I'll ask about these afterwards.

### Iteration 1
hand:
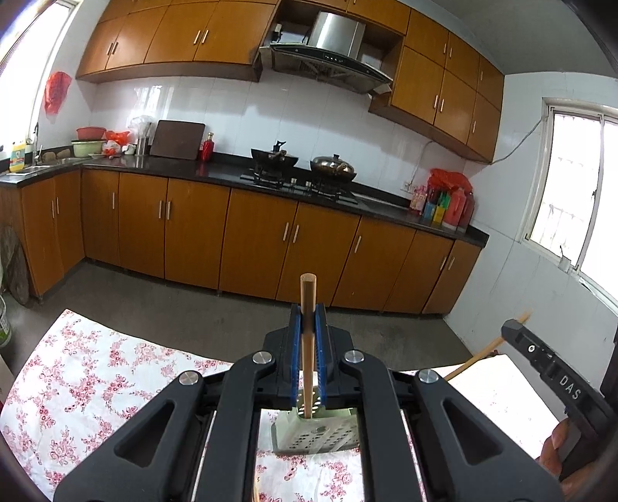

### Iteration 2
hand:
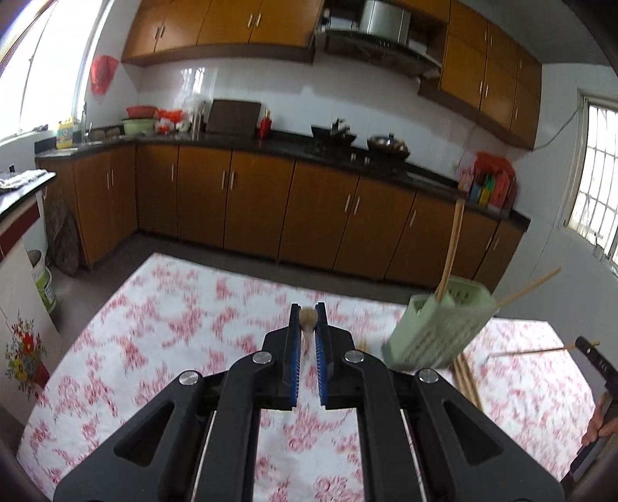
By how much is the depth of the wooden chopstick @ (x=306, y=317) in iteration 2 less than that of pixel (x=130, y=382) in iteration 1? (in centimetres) 12

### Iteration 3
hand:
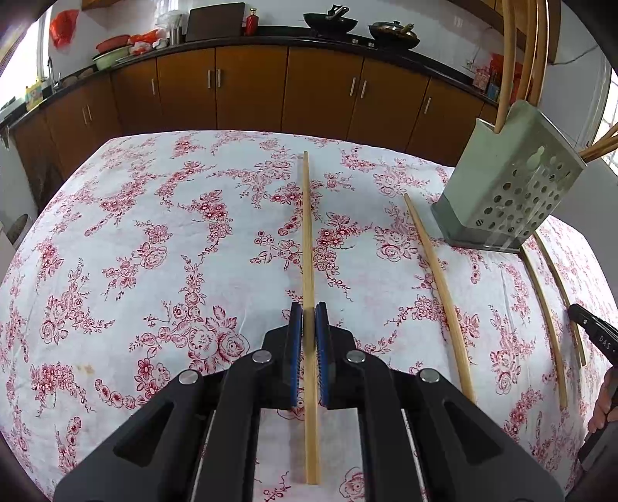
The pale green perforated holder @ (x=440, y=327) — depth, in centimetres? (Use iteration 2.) 25
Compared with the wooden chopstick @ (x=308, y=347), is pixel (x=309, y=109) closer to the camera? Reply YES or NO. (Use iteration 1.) NO.

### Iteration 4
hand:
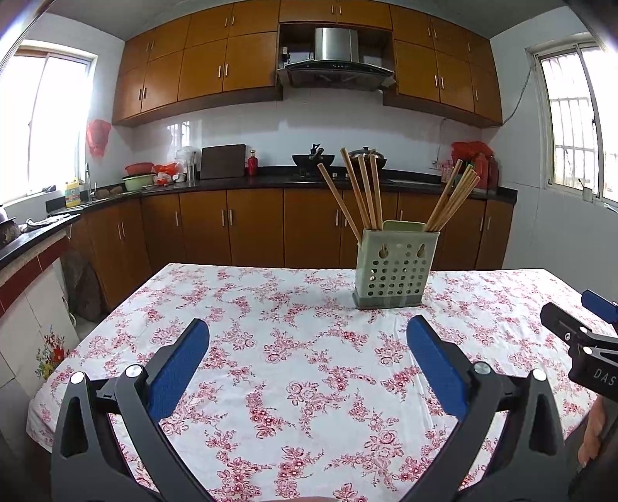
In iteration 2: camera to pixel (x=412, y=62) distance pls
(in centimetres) 108
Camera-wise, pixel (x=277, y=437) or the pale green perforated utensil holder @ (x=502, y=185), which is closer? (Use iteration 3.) pixel (x=277, y=437)
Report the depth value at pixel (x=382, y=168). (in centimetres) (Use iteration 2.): 140
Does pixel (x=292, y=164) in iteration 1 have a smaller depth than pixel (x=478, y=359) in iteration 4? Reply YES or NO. NO.
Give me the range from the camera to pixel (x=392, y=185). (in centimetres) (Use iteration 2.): 130
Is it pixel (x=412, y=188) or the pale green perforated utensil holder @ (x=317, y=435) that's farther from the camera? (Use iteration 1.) pixel (x=412, y=188)
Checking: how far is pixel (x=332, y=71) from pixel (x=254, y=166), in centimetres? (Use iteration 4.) 99
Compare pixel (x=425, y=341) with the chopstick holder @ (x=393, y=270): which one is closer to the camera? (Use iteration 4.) pixel (x=425, y=341)
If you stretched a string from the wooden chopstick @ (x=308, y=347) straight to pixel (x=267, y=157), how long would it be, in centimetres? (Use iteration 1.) 133
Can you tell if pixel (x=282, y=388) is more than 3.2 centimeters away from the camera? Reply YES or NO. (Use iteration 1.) YES.
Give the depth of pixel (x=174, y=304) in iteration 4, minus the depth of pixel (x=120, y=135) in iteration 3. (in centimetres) -73
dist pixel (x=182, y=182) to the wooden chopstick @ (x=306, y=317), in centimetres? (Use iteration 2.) 151
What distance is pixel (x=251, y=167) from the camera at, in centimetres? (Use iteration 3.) 21
